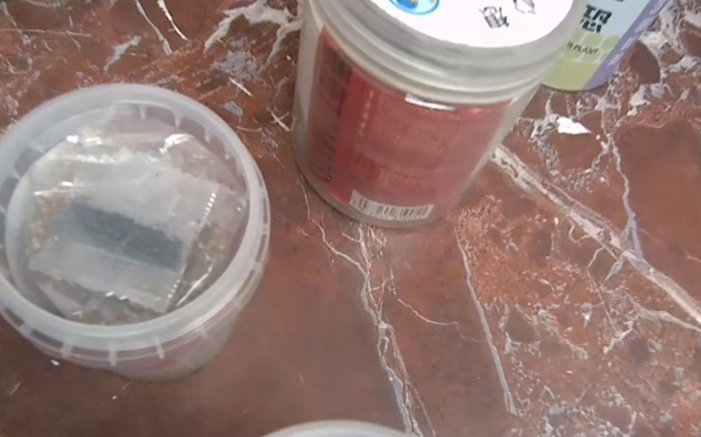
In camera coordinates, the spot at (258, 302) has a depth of 191 mm.
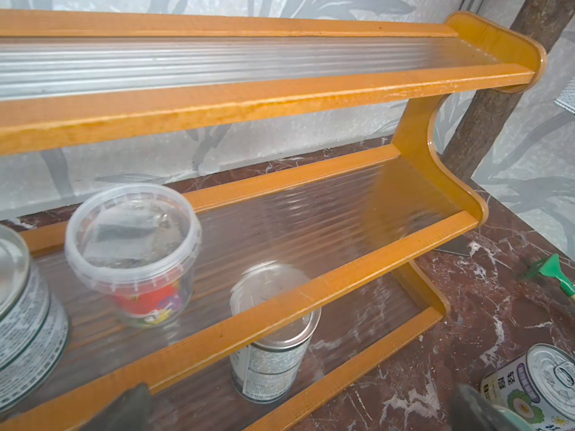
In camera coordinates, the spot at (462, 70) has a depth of 228 mm.
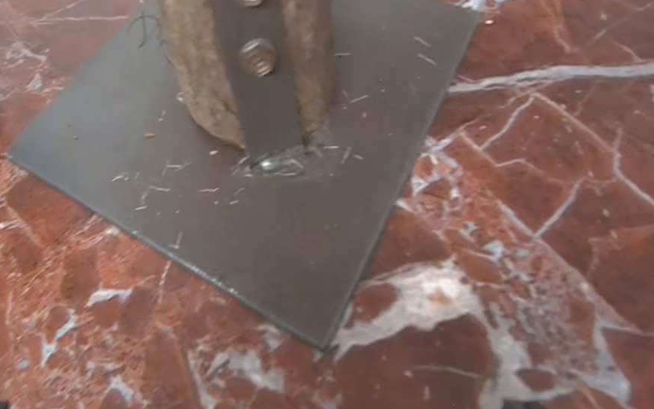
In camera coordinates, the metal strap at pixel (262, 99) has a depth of 160 mm.
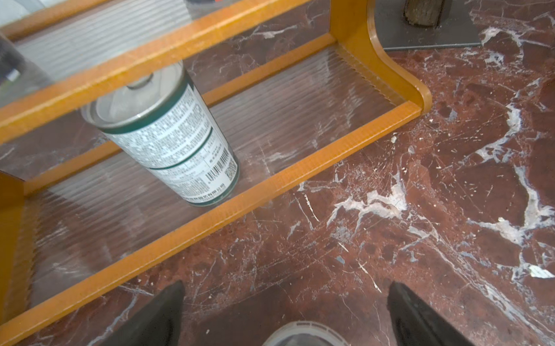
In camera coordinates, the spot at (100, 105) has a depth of 142 mm.
